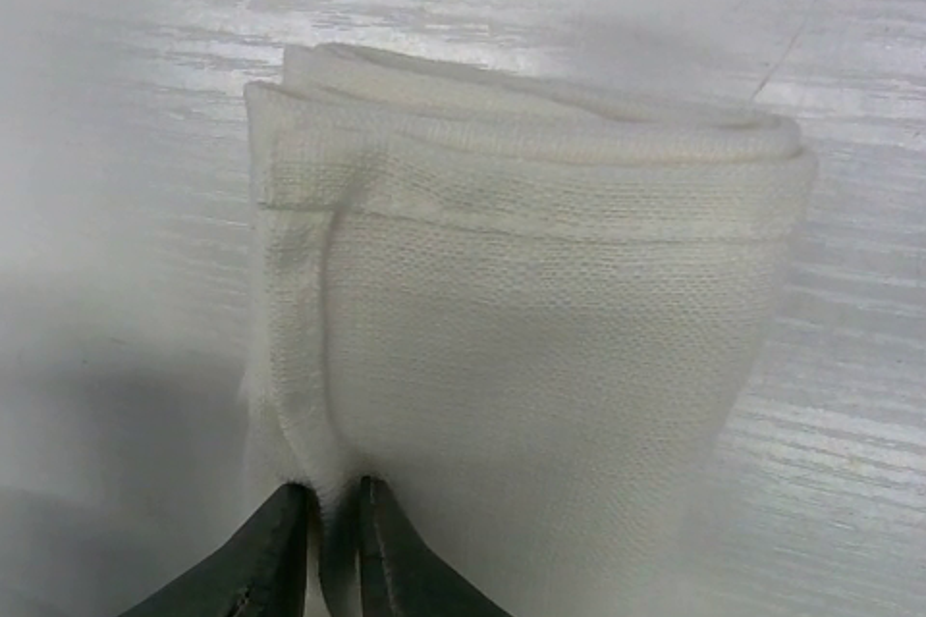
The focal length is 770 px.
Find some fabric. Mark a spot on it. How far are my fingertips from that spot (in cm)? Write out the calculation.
Where the fingertips would meet: at (331, 499), depth ~ 14.9 cm
Fabric: at (519, 274), depth ~ 13.7 cm
Forward = object depth - fingertip depth = 13.7 - 14.9 = -1.2 cm
Right of the fingertips ~ 3.4 cm
Down from the fingertips ~ -4.2 cm
Total distance = sqrt(forward**2 + right**2 + down**2) = sqrt((-1.2)**2 + 3.4**2 + (-4.2)**2) = 5.5 cm
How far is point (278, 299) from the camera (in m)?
0.153
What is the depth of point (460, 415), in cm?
15.2
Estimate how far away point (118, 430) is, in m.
0.181
